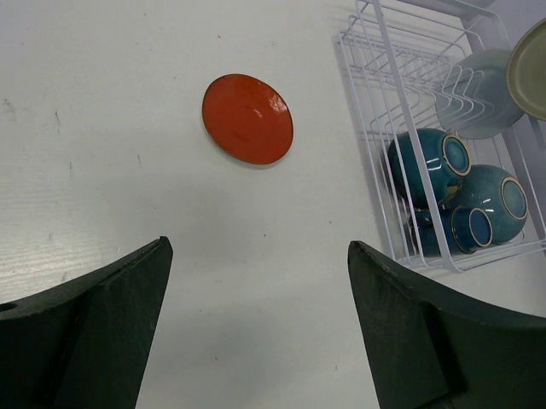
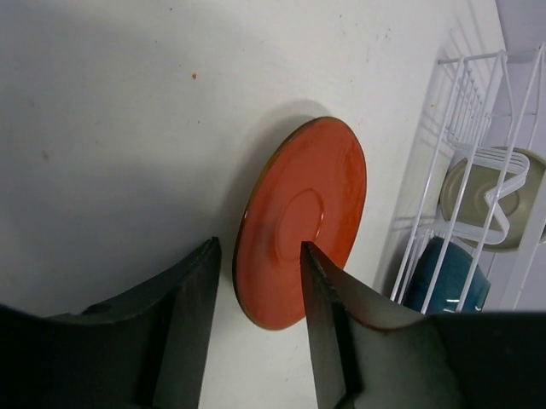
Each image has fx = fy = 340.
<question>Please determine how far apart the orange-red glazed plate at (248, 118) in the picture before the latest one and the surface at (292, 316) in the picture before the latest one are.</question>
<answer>About 246mm.</answer>
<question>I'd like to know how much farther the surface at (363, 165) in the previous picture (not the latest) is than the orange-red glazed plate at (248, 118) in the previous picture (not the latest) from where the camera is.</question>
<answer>About 81mm.</answer>
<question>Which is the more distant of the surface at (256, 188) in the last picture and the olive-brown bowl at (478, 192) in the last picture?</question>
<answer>The olive-brown bowl at (478, 192) in the last picture.</answer>
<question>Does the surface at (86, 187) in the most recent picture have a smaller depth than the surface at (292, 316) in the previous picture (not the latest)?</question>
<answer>Yep.</answer>
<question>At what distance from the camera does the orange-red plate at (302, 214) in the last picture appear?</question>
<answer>About 186mm.</answer>
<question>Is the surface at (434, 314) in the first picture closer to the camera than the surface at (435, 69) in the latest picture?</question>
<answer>Yep.</answer>
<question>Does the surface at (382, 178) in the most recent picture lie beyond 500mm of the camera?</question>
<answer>Nope.</answer>
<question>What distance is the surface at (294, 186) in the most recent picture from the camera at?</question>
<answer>About 169mm.</answer>
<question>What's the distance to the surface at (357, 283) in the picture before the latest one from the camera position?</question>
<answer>About 138mm.</answer>
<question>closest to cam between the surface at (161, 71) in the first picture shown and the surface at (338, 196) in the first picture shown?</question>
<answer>The surface at (161, 71) in the first picture shown.</answer>
